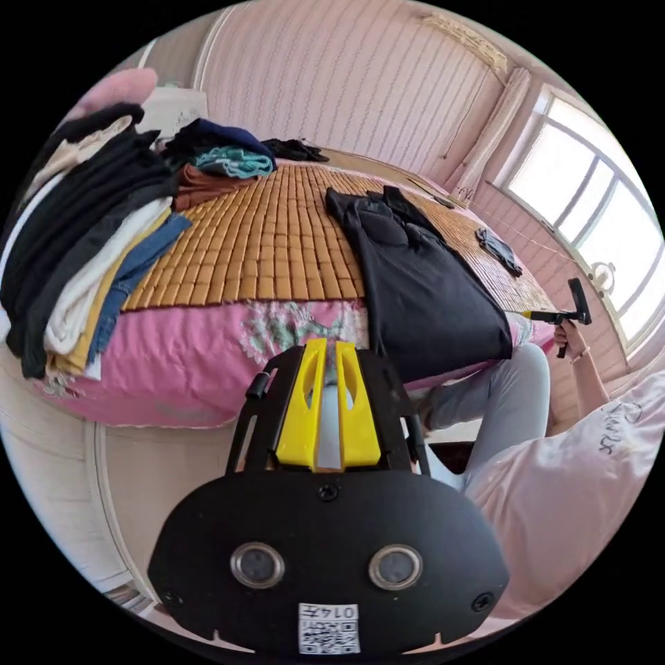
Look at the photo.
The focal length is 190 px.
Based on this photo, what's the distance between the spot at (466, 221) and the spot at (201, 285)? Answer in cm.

131.6 centimeters

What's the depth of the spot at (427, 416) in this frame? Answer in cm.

71.3 centimeters

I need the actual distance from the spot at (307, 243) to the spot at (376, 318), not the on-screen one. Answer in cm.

18.9 centimeters

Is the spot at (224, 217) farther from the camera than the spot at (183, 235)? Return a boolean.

true

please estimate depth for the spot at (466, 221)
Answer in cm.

87.5 centimeters

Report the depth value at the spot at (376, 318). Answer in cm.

27.1 centimeters

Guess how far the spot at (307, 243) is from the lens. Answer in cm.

32.8 centimeters

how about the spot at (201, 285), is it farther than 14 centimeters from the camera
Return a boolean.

true

